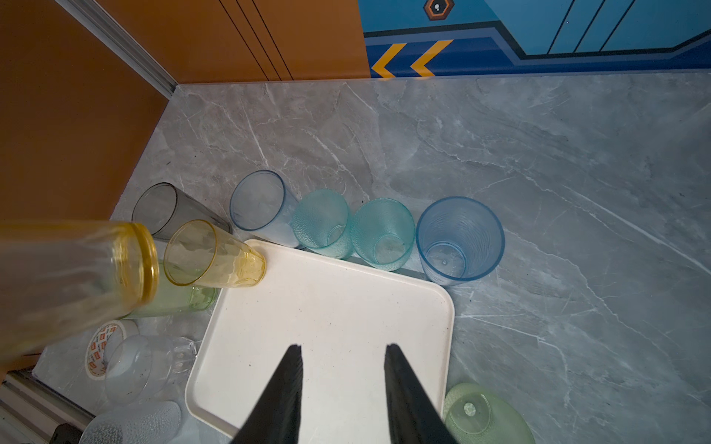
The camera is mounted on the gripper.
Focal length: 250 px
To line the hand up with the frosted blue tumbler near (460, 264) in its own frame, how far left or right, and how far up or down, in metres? Move the gripper 0.173 metres to the right and 0.142 metres down.
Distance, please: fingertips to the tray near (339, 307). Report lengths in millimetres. roughly 312 millimetres
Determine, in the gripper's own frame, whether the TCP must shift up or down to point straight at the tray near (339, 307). In the tool frame, pointing straight at the tray near (339, 307) requires the gripper to move down.
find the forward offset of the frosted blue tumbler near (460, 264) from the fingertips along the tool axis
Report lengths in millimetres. Something like 237 millimetres.
